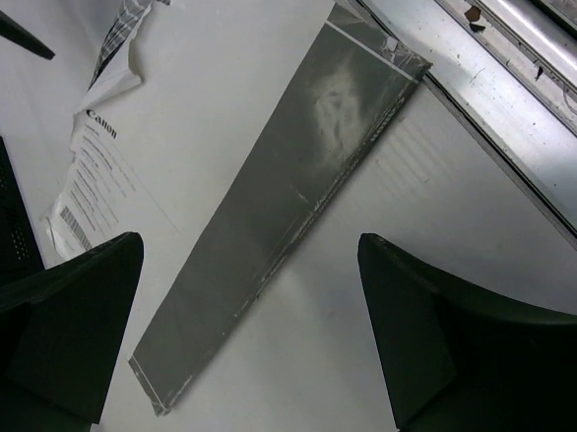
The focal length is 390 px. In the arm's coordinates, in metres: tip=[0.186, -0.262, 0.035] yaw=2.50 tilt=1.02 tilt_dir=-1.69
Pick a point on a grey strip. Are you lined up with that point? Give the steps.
Grey strip: pixel (282, 186)
Going straight down, the gripper lands at: (306, 231)
Error right in the picture ≈ -0.013 m
Error up in the picture ≈ 0.020 m
Picture right, in the arm's axes = (cos(yaw), sin(yaw)) = (cos(2.50), sin(2.50)) = (-0.801, 0.598)
Picture up, in the arm's axes = (-sin(yaw), cos(yaw)) = (-0.598, -0.801)
Move = error right × picture right + error up × picture up = -0.013 × (-0.801, 0.598) + 0.020 × (-0.598, -0.801) = (-0.002, -0.024) m
Target = tip + move = (0.186, -0.262) + (-0.002, -0.024) = (0.184, -0.286) m
Length of the move = √((-0.002)² + (-0.024)²) = 0.024 m
Lined up (within 0.02 m)? 0.024 ≥ 0.02, so no
